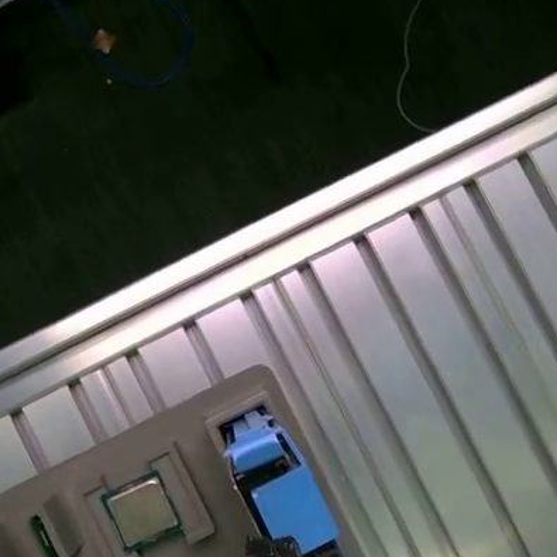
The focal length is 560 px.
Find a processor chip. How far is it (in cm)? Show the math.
Pixel: (144, 516)
Endpoints: (129, 485), (155, 540)
Span in the image = √((155 - 129)² + (540 - 485)²) = 61 px
True span ≈ 3.5 cm
Distance from the camera = focal length · true span / span in the image = 560 · 3.5 / 61 = 32.1 cm
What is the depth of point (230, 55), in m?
1.191
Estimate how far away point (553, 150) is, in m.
0.354
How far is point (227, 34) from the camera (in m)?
1.194
